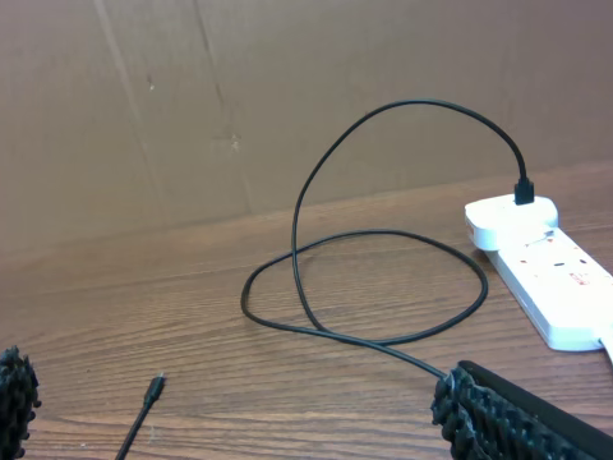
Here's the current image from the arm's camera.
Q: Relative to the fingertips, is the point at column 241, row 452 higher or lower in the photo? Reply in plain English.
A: The point at column 241, row 452 is lower in the photo.
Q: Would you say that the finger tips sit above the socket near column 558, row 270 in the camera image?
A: No.
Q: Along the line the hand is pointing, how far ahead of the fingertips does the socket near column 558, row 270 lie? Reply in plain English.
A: The socket near column 558, row 270 lies ahead of the gripper tips, along the gripper axis, by 21.6 centimetres.
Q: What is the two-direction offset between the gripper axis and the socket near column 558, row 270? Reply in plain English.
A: To line the gripper up with the socket near column 558, row 270 in its own frame, it should move 24.8 centimetres to the right and 9.7 centimetres down.
